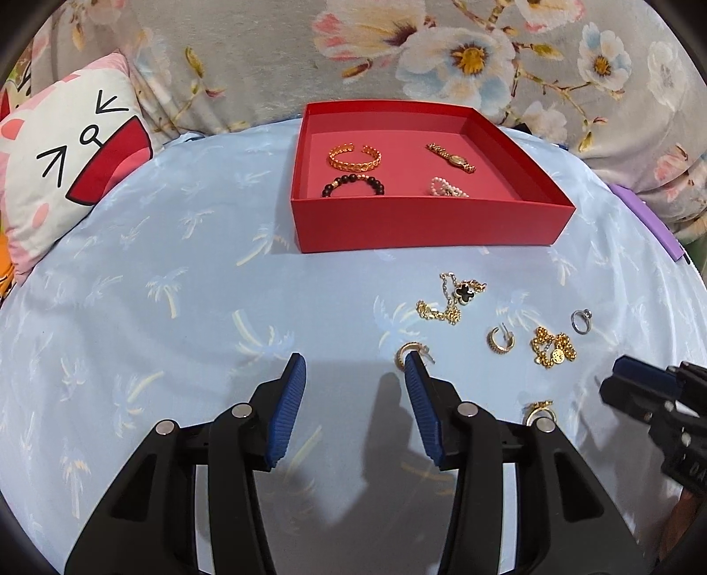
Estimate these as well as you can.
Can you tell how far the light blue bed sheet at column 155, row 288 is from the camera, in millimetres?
approximately 173 millimetres

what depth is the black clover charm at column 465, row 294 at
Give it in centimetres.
approximately 17.1 centimetres

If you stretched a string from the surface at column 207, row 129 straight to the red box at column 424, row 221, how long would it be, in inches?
approximately 19.4 inches

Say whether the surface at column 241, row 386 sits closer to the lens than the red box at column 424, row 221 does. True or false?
true

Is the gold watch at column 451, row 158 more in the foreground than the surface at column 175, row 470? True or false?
false

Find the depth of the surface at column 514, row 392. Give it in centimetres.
approximately 12.6 centimetres

